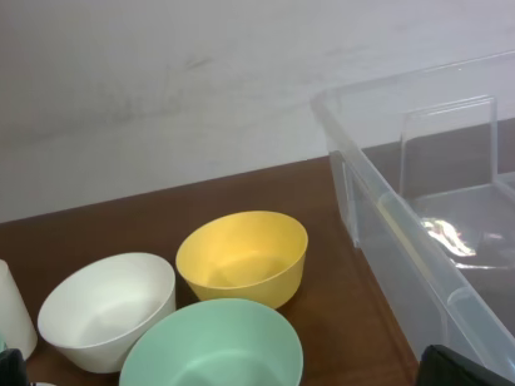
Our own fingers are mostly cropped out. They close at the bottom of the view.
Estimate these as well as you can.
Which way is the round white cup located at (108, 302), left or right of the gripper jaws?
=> left
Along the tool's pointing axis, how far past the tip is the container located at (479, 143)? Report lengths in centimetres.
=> 35.8
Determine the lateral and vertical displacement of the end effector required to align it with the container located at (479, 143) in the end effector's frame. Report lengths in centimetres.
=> 26.9 right / 3.8 down
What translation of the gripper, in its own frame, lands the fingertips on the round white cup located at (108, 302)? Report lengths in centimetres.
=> 11.6 left / 16.6 down / 24.9 forward
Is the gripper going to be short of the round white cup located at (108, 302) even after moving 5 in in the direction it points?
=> yes
